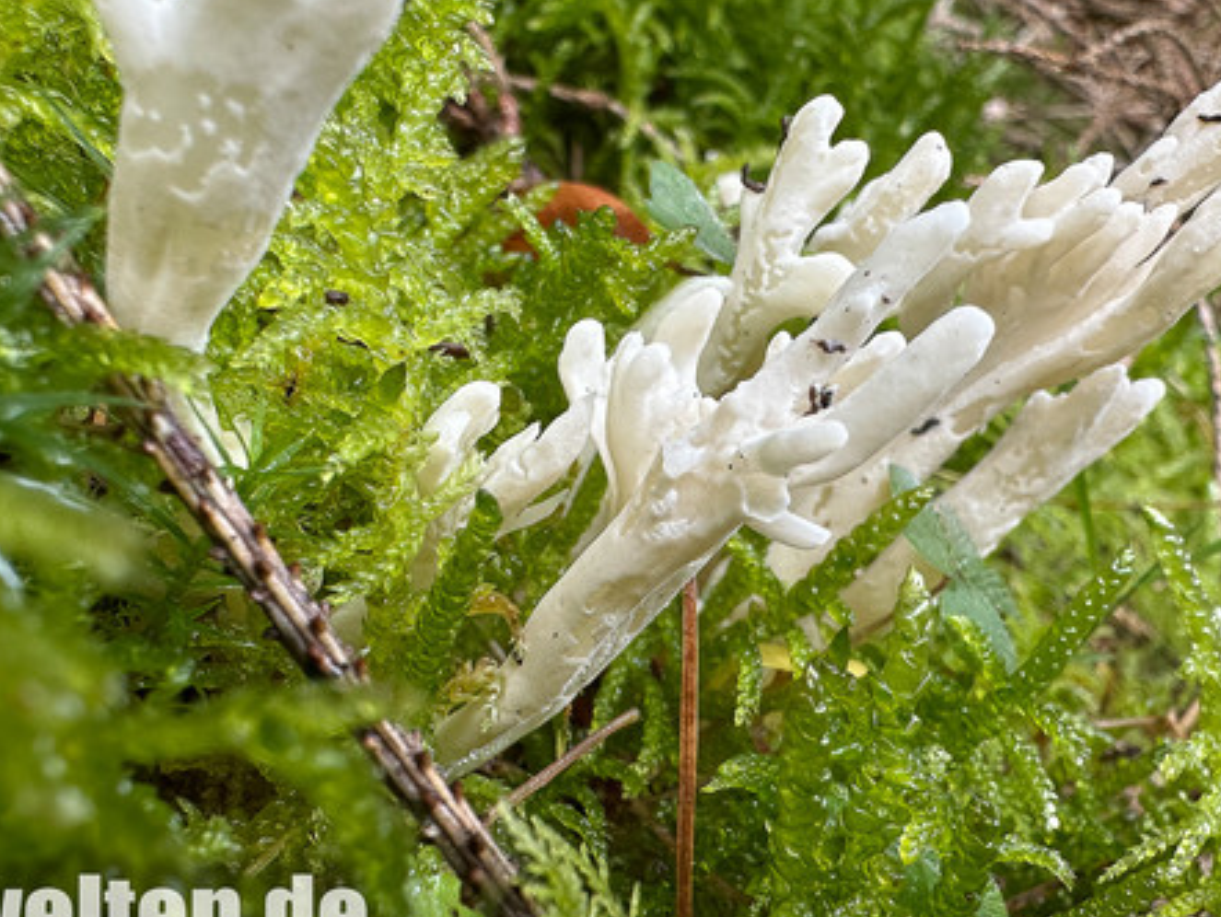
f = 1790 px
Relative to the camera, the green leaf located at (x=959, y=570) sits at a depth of 13.2cm.
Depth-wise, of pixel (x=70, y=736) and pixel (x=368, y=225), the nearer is pixel (x=70, y=736).
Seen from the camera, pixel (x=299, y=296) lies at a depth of 12.4cm.
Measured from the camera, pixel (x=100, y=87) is 12.4cm away.
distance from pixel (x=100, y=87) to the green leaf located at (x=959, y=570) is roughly 7.0cm
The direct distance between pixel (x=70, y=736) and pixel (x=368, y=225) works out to 5.9cm.
